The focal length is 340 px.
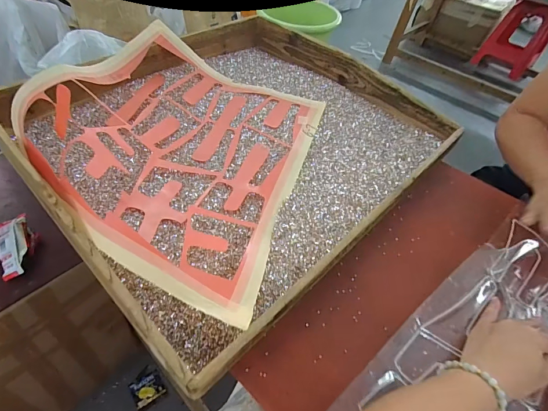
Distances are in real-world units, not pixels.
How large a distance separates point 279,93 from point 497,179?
57.3 centimetres

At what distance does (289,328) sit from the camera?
0.44 meters

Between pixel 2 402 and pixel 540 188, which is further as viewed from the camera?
pixel 2 402

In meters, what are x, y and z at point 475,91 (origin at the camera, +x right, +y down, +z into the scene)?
(1.234, -0.707, 2.271)

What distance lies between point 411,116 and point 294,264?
48.5 centimetres

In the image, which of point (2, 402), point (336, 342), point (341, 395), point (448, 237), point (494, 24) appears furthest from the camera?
point (494, 24)

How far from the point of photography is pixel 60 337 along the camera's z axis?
0.69 metres

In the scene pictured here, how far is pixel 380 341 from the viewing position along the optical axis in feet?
1.48

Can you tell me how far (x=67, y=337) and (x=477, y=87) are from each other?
2.52 metres

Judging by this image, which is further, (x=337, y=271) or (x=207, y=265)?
(x=337, y=271)

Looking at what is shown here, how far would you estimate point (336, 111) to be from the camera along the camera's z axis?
2.463ft

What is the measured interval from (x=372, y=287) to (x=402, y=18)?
7.854 feet

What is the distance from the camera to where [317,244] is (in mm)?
500

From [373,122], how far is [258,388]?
0.58 meters

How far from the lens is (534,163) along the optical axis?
0.65 metres

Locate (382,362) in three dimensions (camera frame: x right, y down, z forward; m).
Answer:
(0.130, 0.191, 0.433)

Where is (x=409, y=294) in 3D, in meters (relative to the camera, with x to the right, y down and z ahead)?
(0.188, 0.126, 0.505)

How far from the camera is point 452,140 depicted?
70.0 cm

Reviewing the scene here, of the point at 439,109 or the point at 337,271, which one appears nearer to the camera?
the point at 337,271

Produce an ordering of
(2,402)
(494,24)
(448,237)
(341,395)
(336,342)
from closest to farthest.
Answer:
(341,395) < (336,342) < (448,237) < (2,402) < (494,24)

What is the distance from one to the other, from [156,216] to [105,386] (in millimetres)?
712

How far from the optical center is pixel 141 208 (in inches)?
19.07

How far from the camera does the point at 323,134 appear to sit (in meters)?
0.69
